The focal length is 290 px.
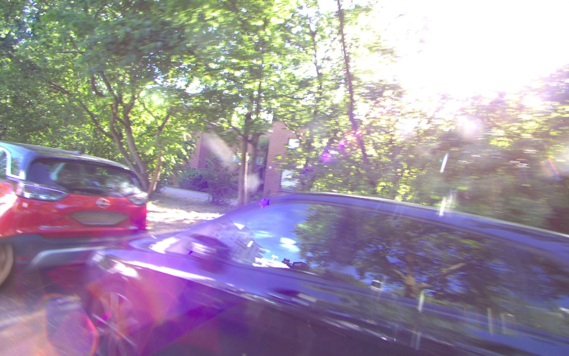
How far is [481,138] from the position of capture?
4184 millimetres

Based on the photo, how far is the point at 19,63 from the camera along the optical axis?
947 centimetres

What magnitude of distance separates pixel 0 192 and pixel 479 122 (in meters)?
5.63

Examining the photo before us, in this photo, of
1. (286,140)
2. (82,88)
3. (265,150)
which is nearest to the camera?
(82,88)

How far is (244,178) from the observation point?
39.6 feet

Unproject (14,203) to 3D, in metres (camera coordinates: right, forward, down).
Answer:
(-2.68, 2.89, 0.16)

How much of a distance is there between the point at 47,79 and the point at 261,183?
15191 millimetres

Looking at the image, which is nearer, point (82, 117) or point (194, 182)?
point (82, 117)

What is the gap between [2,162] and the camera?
3337 millimetres

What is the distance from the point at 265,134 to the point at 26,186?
13.3ft

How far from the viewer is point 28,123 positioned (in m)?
10.2

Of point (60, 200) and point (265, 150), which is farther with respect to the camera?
point (265, 150)

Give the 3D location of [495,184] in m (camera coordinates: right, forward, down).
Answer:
(2.68, 3.73, -0.02)

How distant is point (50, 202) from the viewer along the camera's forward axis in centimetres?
304

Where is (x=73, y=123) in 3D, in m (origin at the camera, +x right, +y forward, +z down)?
(-8.37, 11.55, -2.36)

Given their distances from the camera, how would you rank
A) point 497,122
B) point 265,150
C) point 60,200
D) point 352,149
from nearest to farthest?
point 60,200, point 497,122, point 352,149, point 265,150

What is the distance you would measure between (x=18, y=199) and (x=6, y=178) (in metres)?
0.31

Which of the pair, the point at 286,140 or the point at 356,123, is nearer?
the point at 356,123

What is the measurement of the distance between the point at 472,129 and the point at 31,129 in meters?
13.4

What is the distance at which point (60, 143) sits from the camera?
11.0m

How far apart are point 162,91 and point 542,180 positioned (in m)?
6.46

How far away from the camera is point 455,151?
162 inches

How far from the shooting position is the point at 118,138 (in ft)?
36.7
